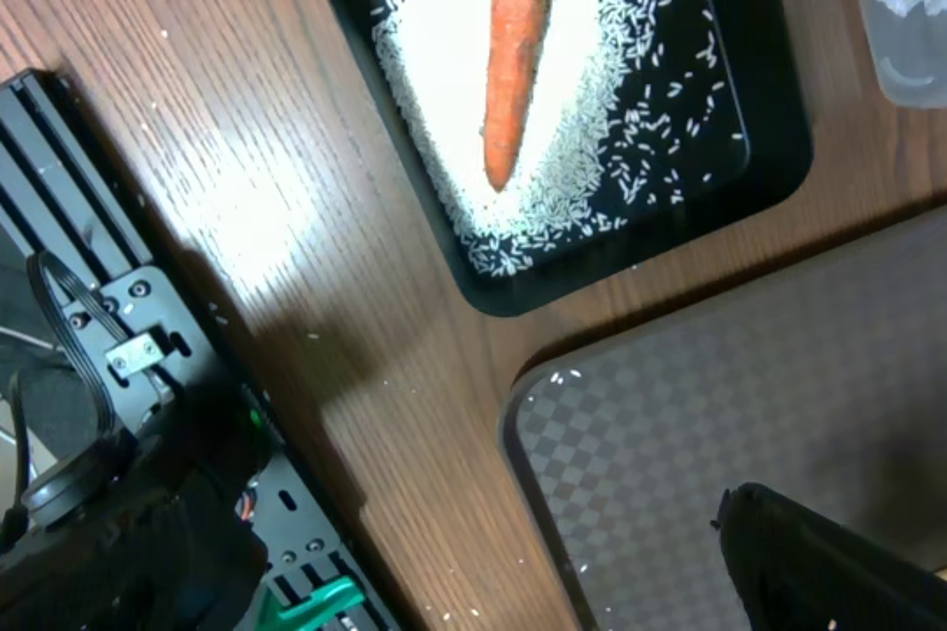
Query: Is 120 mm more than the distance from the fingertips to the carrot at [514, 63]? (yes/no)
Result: No
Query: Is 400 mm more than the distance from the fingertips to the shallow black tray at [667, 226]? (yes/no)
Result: Yes
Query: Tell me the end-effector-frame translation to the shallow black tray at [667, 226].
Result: Right by 120 mm, down by 22 mm and forward by 234 mm
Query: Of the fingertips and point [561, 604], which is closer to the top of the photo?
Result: The fingertips
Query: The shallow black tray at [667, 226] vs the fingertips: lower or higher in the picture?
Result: Higher
